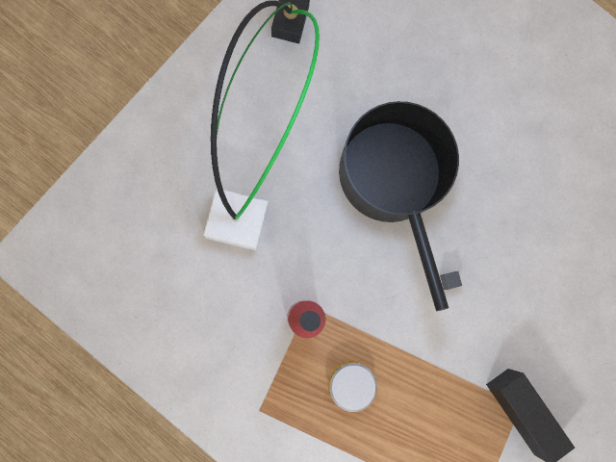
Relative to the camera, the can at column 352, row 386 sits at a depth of forty-two inches.
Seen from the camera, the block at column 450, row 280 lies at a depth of forty-four inches.
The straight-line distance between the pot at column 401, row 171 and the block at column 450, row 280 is nine inches.
